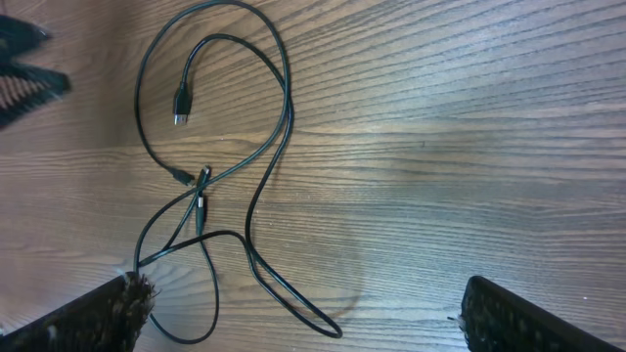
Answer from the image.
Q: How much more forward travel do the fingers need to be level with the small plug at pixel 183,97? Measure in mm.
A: 276
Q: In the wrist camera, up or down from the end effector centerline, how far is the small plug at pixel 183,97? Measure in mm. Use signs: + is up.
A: 4
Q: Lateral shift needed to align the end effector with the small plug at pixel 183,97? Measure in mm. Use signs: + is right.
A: -140
